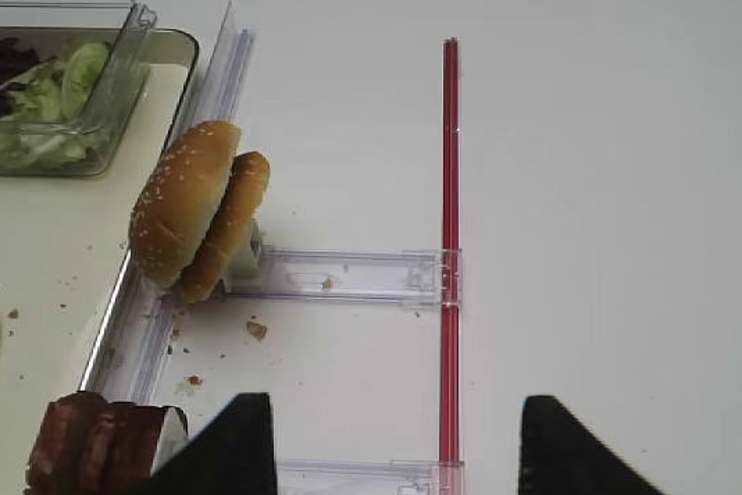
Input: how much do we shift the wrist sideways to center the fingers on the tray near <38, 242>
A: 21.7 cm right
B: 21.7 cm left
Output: B
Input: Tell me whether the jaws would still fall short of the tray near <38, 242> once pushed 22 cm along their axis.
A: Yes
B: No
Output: A
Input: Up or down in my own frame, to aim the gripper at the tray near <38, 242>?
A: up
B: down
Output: B
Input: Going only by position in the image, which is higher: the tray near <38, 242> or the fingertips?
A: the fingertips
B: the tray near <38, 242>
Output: B
